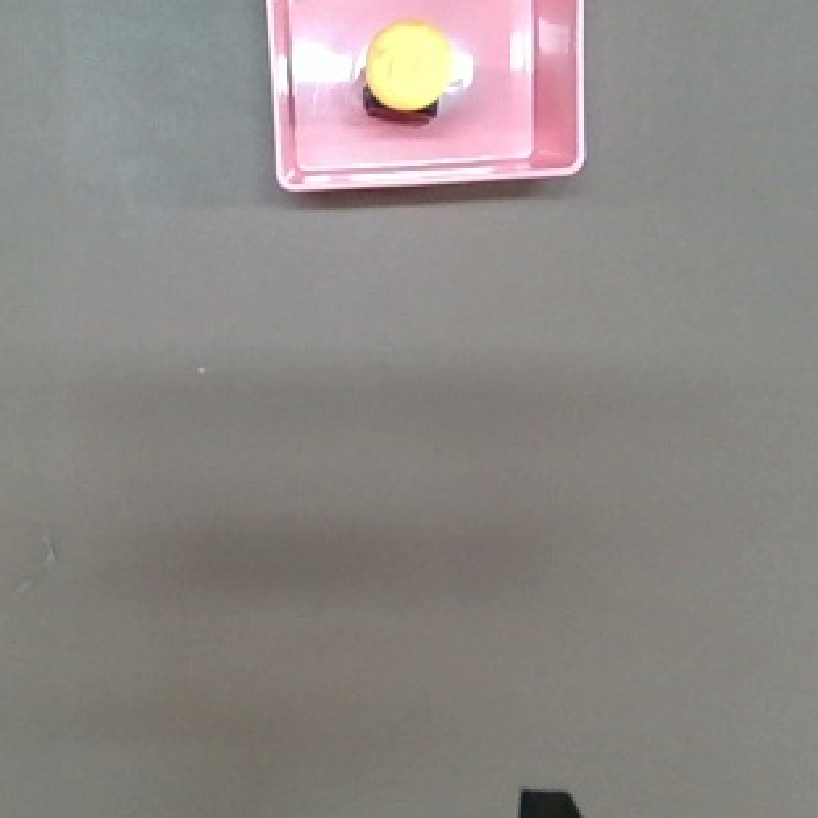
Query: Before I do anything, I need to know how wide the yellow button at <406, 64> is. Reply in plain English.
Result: 4 centimeters or so.
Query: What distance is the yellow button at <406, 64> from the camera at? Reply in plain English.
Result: Depth: 45 centimeters.
